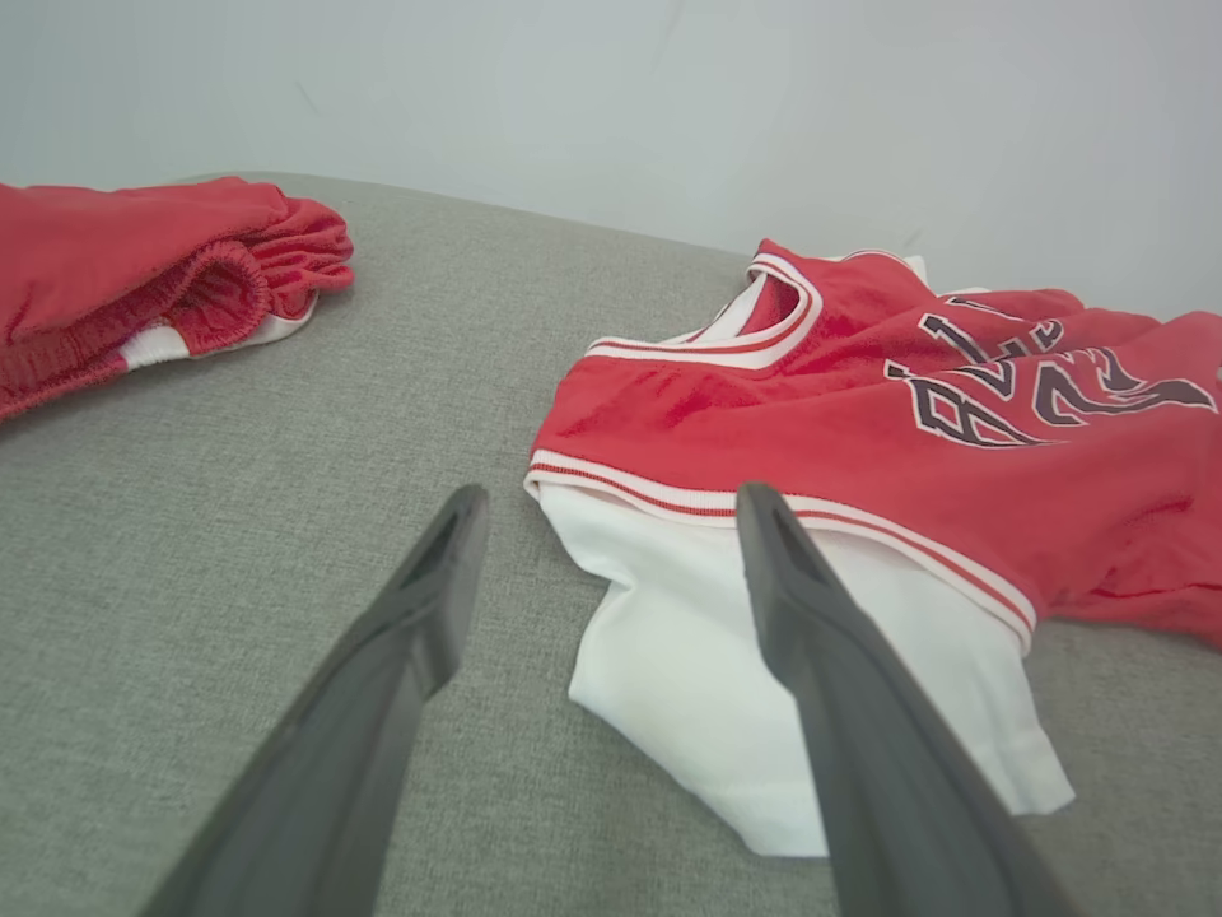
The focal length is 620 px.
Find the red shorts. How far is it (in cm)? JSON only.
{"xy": [59, 294], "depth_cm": 18.6}
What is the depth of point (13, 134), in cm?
58.9
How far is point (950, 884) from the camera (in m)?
0.06
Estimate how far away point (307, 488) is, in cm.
20.4
